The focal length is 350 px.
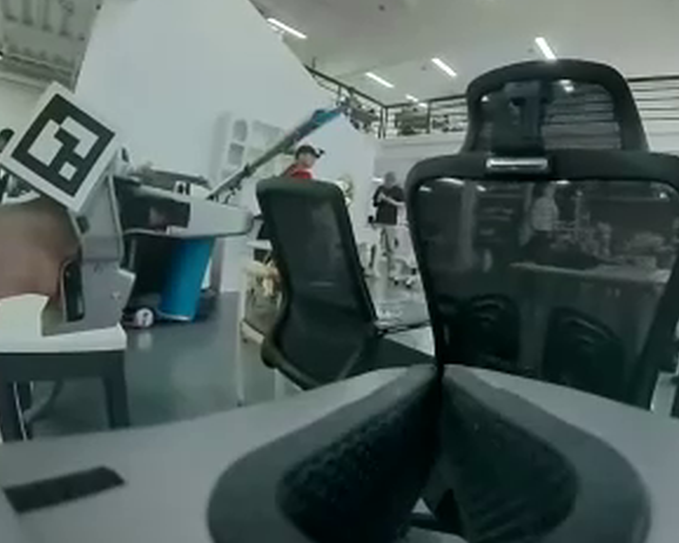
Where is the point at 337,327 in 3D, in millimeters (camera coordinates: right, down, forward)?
(-8, 152, 996)

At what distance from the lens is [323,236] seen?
34.85 inches

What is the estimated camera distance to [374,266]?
5.487 m

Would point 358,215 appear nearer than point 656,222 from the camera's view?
No

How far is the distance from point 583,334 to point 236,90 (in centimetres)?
426.3

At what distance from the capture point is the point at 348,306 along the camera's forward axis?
3.051 feet

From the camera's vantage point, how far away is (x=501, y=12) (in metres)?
4.775

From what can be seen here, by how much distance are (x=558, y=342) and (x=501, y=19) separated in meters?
6.717

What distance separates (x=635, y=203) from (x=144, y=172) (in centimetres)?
275.5

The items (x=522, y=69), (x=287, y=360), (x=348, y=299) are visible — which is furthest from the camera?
(x=287, y=360)

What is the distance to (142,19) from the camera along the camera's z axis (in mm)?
2825

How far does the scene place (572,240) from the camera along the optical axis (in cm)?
44.2

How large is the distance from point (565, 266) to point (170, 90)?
3915 mm

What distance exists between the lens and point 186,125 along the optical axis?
3.517m

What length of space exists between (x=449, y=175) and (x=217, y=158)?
148.23 inches

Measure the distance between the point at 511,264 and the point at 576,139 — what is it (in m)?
0.228

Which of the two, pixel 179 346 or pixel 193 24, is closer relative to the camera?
pixel 179 346

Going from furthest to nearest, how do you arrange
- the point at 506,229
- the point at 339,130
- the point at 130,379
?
the point at 339,130, the point at 130,379, the point at 506,229

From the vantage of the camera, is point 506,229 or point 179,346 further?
point 179,346

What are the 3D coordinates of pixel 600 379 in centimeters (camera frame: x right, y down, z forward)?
(39.9, 19.6, 47.4)

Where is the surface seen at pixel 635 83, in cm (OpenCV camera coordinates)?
(430.0, -268.0, 354.5)

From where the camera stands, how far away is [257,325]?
1.522 m

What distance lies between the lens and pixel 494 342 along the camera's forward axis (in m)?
0.613
